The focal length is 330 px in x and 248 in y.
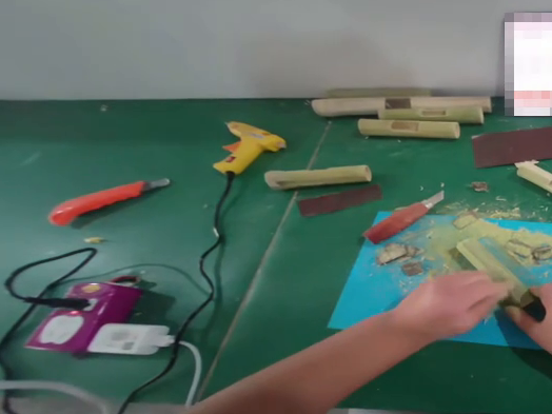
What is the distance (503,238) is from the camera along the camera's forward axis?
1.196ft

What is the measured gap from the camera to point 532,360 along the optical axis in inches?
10.26

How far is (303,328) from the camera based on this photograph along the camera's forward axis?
1.444ft

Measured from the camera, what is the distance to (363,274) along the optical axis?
446 mm

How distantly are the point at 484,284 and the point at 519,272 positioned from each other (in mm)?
82

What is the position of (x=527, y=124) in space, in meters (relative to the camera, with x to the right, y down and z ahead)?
(0.334, -0.196, 0.471)

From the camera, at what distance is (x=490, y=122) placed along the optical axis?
51.3 centimetres

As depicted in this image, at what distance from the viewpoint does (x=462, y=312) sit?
11.02 inches

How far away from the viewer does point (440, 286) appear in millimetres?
294

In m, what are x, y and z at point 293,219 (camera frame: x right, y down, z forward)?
(0.013, 0.020, 0.565)

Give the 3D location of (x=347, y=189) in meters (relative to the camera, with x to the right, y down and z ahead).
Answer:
(0.082, -0.040, 0.557)

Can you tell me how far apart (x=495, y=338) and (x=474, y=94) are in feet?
1.597

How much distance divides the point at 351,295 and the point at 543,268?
0.240m

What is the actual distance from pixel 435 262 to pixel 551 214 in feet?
0.570

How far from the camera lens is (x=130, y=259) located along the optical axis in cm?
65.8

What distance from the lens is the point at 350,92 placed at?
0.657m
